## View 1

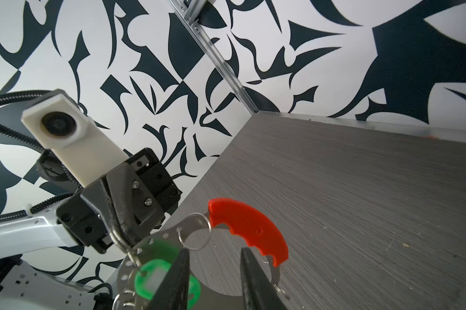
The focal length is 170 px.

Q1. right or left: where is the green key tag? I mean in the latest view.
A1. Left

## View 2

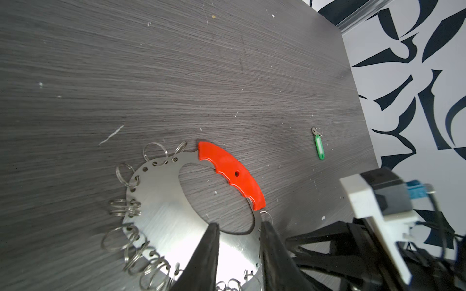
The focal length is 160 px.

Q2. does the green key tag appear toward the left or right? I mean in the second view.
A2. Right

